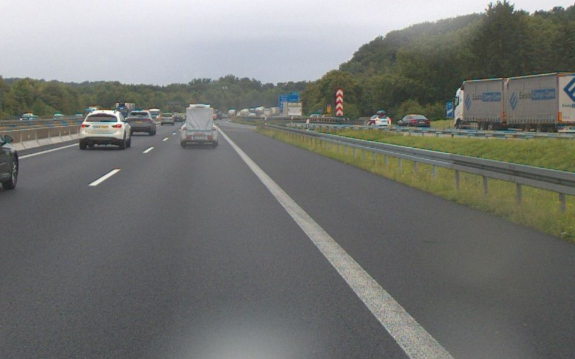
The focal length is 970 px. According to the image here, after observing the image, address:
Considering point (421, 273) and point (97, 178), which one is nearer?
point (421, 273)

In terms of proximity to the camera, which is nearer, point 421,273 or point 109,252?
point 421,273

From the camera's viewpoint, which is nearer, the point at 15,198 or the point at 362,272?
the point at 362,272

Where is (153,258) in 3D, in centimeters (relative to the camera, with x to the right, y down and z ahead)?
(-142, 80, 1025)

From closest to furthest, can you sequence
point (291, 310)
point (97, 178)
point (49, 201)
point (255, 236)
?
point (291, 310) < point (255, 236) < point (49, 201) < point (97, 178)

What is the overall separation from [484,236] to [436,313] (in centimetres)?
528

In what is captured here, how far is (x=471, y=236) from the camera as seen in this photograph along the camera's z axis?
41.8 ft

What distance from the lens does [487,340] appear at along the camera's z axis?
6.84 m

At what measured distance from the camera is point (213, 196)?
1823cm

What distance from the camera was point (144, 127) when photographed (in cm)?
6698

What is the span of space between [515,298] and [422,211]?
25.0 ft

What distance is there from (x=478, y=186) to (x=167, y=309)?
14.1 meters

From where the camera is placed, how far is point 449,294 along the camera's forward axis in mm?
8574

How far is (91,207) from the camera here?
15645 mm

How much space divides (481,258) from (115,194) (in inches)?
364

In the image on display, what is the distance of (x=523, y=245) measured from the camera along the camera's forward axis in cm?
1197

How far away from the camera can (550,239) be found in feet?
40.9

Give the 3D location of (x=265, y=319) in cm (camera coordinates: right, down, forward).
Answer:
(-17, 100, 737)

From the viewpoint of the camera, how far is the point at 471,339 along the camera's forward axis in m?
6.85

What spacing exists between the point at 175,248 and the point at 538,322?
4939 millimetres

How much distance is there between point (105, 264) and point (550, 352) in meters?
4.95

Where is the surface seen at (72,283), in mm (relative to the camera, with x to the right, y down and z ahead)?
(-1945, 905, 8744)

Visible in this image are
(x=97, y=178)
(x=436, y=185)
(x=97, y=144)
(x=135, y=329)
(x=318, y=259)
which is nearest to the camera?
(x=135, y=329)
